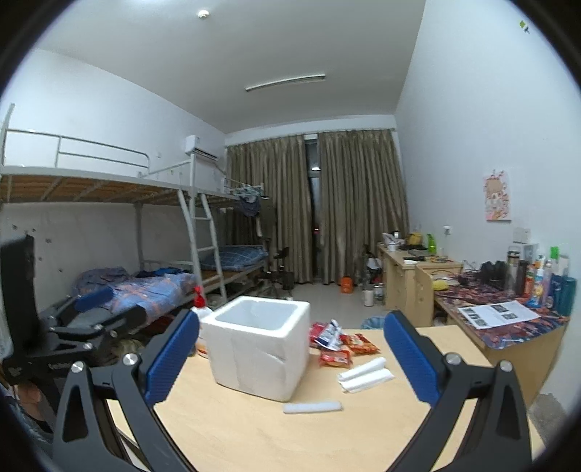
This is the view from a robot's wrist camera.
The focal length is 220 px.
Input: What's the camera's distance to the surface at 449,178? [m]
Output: Estimated at 1.616 meters.
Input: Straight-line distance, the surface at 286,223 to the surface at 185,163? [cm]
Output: They're about 221.9 centimeters apart.
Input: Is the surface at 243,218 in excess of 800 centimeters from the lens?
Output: Nope.
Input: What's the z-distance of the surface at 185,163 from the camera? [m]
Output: About 2.043 meters from the camera.
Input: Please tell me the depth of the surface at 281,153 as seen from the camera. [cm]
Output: 385.8 centimeters from the camera.
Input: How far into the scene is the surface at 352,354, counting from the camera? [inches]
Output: About 20.3 inches.
